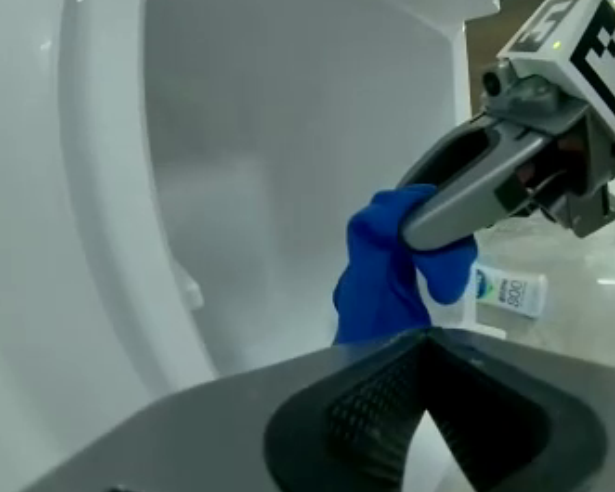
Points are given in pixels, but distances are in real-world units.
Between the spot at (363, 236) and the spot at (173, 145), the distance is 182mm.
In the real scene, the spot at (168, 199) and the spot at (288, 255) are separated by 137mm, point to point.
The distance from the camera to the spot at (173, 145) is 238mm.
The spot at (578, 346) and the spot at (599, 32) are 375mm apart.
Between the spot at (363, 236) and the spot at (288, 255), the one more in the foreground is the spot at (363, 236).
